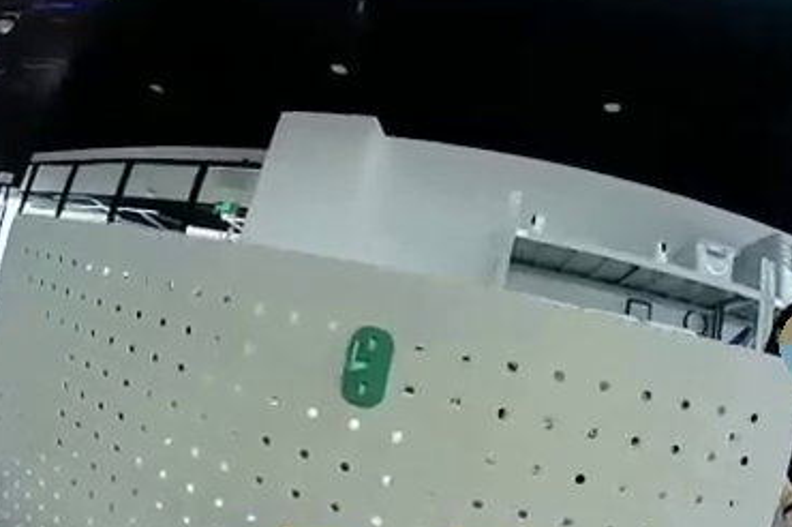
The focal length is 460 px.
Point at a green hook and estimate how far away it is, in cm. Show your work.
Position in the image: (367, 367)
Edges: (359, 405), (375, 325)
Apparent size = sqrt((375 - 359)**2 + (405 - 325)**2) = 82 px
Physical size ~ 4.5 cm
Depth = focal length * physical size / apparent size = 460 * 4.5 / 82 = 25.2 cm
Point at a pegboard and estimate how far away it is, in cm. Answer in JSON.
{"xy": [148, 442], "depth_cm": 28.3}
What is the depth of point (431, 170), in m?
2.87
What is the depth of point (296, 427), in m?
0.26
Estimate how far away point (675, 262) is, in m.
2.30
